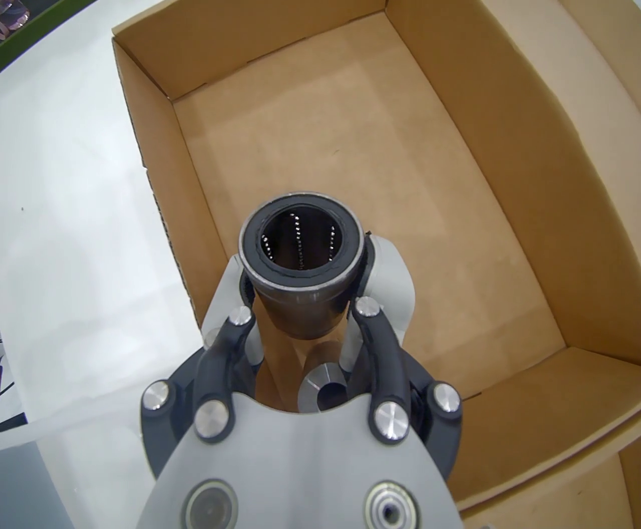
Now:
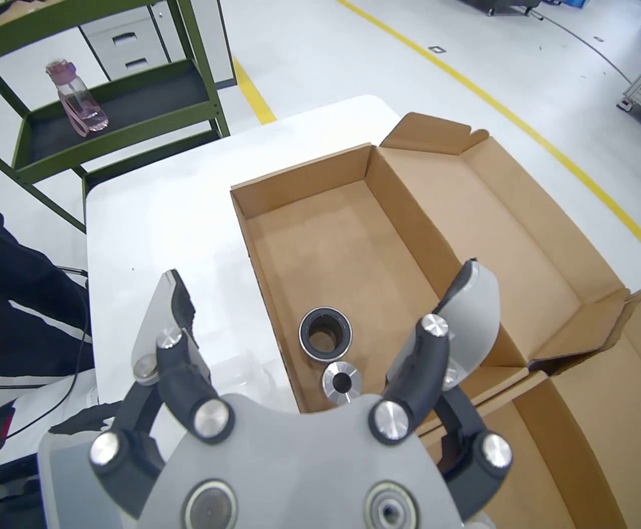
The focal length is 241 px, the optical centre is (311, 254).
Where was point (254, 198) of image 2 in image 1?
[168, 54]
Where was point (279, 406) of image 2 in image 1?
hidden
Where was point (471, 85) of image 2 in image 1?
out of view
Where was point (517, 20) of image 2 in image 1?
out of view
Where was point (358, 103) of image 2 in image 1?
out of view
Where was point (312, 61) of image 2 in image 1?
out of view
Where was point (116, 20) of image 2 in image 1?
out of view
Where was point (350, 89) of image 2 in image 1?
out of view
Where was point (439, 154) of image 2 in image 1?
out of view
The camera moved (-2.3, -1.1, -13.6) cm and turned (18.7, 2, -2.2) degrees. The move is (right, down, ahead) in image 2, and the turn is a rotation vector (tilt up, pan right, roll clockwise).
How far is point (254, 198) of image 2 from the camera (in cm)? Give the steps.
In image 1: (168, 54)
Lens distortion: too large to triangulate
Depth: about 33.3 cm
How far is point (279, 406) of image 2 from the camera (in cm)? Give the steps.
In image 1: hidden, so can't triangulate
Depth: about 25.8 cm
